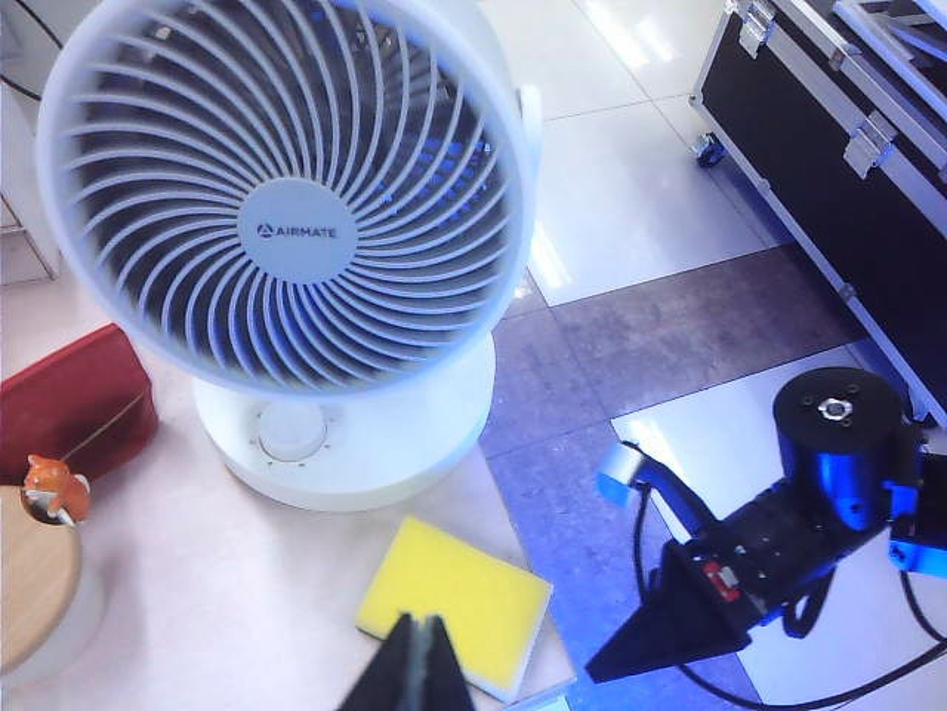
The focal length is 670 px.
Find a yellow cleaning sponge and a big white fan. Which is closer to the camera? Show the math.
Yellow cleaning sponge: at (456, 605), depth ~ 39.5 cm
Big white fan: at (289, 222), depth ~ 26.4 cm
Compare the depths: 26.4 < 39.5
Closer to the camera: big white fan
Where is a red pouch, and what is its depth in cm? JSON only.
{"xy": [74, 402], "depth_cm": 41.1}
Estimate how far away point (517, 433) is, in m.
1.341
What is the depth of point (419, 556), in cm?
41.2
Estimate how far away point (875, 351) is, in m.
1.538
